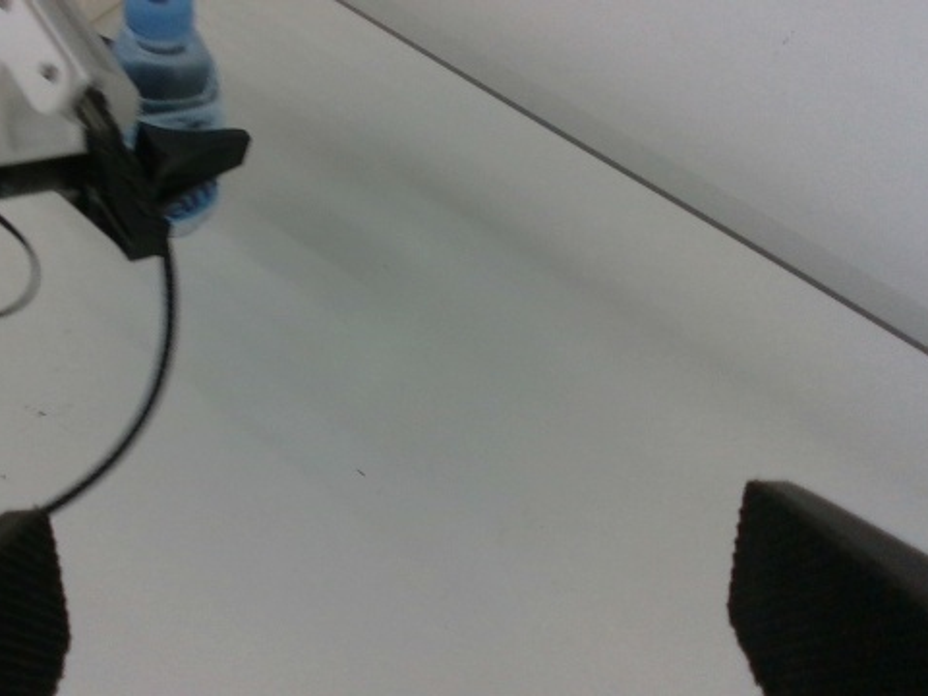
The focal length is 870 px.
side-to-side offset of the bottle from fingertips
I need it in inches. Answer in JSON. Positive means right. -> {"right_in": -4.0}
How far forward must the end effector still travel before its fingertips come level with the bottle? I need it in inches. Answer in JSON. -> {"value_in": 12.9}
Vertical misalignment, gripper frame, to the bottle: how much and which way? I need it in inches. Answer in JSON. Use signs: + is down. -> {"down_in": -2.5}
